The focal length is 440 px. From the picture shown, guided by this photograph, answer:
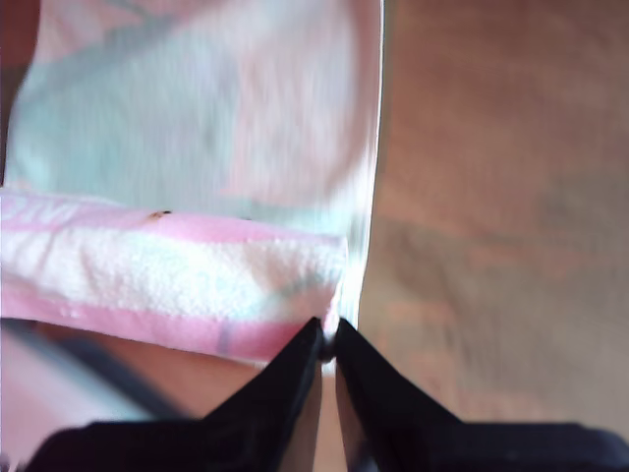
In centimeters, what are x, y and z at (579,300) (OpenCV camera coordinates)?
(13.1, 3.1, 22.6)

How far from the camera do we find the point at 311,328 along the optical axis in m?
0.120

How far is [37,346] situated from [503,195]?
30.4 centimetres

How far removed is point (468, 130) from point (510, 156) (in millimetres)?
26

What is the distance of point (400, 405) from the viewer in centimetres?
8.3

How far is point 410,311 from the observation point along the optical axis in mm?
244

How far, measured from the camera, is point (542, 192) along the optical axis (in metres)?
0.231

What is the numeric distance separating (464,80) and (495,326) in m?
0.133

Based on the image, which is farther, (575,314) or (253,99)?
(253,99)

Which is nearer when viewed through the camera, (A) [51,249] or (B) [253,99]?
(A) [51,249]

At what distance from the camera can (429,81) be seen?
0.803 feet

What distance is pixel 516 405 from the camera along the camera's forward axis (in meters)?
0.230

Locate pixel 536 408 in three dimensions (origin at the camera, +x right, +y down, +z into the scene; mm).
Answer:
(110, 87, 228)

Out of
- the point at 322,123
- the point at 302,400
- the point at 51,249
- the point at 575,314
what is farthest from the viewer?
the point at 322,123

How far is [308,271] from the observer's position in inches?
5.72

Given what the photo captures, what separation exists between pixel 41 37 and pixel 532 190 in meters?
0.325

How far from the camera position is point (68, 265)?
0.530ft

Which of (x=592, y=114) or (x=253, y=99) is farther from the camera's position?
(x=253, y=99)

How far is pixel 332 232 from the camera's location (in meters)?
0.254

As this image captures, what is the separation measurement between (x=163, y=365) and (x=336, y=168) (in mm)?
160

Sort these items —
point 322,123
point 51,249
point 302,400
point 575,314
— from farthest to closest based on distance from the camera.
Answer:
point 322,123, point 575,314, point 51,249, point 302,400

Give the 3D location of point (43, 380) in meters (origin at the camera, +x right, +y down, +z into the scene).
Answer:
(-0.180, 0.092, 0.290)

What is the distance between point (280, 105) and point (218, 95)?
40mm
